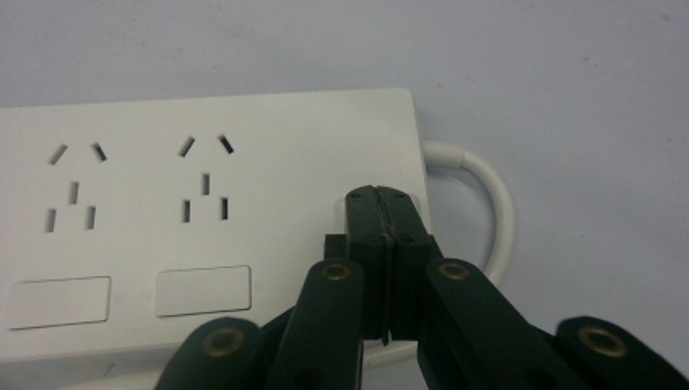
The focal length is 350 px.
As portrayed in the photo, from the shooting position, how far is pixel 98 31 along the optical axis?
0.538ft

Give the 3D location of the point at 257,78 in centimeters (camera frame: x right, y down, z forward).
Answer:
(-3.9, -5.4, 16.1)

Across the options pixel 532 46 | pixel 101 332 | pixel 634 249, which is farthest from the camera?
pixel 532 46

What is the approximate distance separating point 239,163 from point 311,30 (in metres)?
0.084

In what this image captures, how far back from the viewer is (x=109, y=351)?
10.7 cm

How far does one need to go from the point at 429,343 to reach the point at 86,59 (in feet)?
0.610

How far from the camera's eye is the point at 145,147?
124mm

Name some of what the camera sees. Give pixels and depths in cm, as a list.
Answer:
- white power strip (212, 220): 11.8 cm

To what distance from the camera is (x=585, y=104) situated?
16.4cm

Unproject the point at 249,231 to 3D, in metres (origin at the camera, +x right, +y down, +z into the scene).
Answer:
(-0.031, 0.012, 0.117)

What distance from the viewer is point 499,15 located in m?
0.174

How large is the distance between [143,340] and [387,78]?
0.459ft

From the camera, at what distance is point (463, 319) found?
0.195 feet

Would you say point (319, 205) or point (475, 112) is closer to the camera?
point (319, 205)

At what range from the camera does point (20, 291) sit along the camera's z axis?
109 millimetres

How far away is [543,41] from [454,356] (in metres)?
0.171

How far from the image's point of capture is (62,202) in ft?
0.385

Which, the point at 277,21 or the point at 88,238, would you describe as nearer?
the point at 88,238
